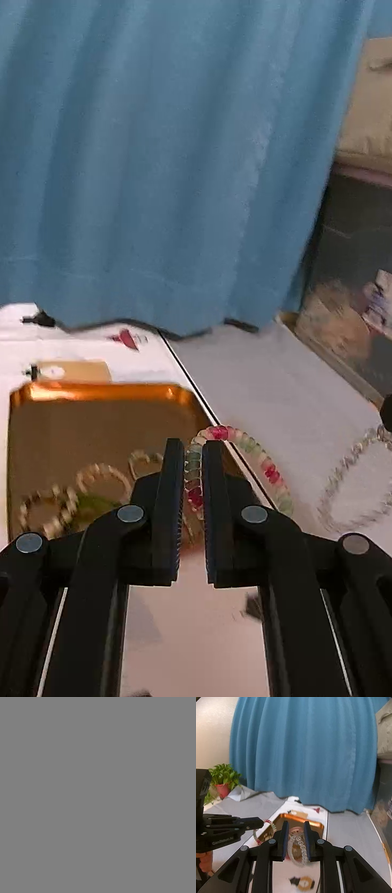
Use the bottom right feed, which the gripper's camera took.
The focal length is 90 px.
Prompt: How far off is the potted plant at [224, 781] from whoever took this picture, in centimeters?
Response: 51.7 centimeters.

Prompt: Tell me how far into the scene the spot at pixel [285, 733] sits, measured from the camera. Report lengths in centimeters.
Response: 52.5 centimeters.

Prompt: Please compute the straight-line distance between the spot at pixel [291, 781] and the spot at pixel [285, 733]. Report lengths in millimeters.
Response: 353 millimeters.

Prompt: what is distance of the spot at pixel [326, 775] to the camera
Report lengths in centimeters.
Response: 53.3 centimeters.

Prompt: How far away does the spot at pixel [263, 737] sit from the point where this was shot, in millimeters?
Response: 582 millimeters.

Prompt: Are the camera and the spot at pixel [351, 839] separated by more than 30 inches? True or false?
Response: False.

